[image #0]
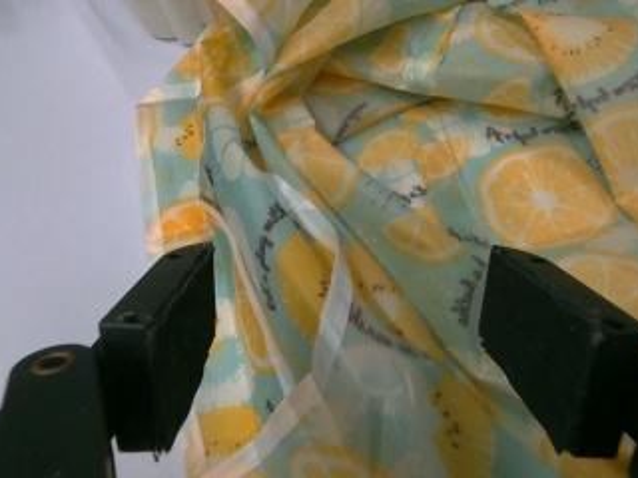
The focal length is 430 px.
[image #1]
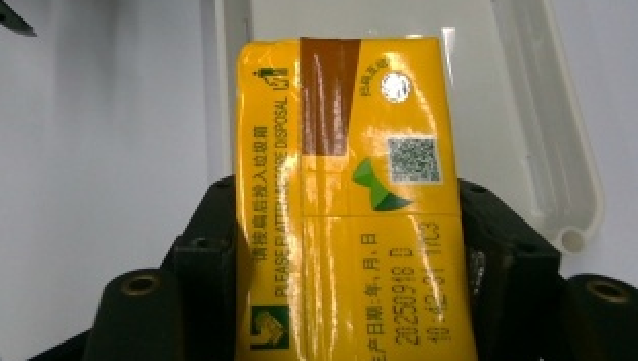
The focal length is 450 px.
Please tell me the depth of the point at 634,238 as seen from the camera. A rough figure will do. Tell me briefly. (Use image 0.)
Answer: 16 centimeters from the camera.
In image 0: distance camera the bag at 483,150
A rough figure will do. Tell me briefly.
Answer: Somewhere near 20 centimeters.
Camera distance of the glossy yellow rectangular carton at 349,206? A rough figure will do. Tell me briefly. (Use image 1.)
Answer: Around 8 centimeters.
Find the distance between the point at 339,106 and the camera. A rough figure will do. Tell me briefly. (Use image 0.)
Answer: It's about 20 centimeters away.
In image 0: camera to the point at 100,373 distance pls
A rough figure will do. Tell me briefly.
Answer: I'd say 6 centimeters.
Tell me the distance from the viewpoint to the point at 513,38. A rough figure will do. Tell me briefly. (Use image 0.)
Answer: It's roughly 18 centimeters from the lens.
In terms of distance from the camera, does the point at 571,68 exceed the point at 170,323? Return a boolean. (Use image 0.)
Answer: True
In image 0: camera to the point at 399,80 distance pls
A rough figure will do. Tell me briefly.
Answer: Looks like 19 centimeters.
